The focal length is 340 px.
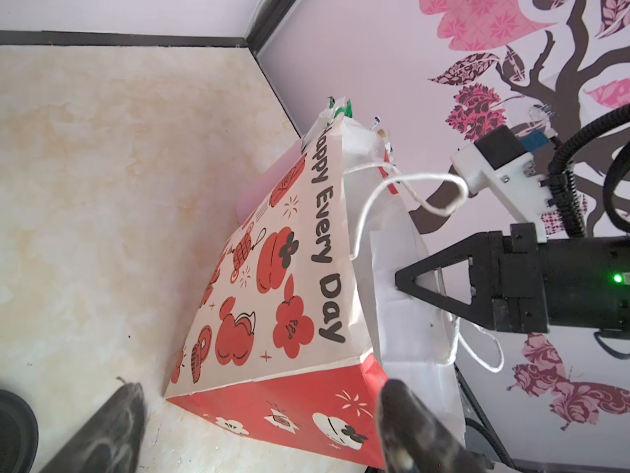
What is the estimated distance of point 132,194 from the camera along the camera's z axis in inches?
15.94

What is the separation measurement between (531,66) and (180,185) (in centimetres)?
54.0

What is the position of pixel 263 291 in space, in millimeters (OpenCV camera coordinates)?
(-39, 36, 242)

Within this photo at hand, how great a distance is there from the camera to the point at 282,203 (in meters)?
0.277

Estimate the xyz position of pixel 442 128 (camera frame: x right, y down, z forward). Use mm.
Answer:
(219, -180, 626)

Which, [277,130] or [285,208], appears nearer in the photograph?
[285,208]

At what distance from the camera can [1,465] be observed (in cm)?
23.6

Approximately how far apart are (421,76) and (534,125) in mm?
184

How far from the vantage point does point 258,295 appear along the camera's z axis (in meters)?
0.246

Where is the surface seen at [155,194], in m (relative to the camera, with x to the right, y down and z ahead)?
(-0.219, -0.054, 0.427)

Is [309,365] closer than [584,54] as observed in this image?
Yes

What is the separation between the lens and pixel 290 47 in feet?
2.374

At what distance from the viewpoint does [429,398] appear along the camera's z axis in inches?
11.85

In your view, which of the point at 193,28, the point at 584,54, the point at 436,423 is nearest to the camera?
the point at 436,423

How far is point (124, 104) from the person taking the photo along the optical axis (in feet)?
1.443

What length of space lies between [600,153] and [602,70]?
0.105 meters

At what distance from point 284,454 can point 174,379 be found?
0.583 feet

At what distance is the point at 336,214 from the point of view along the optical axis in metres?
0.197

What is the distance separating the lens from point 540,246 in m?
0.263

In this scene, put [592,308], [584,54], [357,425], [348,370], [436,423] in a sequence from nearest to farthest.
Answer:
[436,423] < [348,370] < [357,425] < [592,308] < [584,54]

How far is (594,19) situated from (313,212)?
51.4cm

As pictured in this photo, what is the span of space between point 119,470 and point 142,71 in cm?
55.1

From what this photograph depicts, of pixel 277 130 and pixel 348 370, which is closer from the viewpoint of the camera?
pixel 348 370
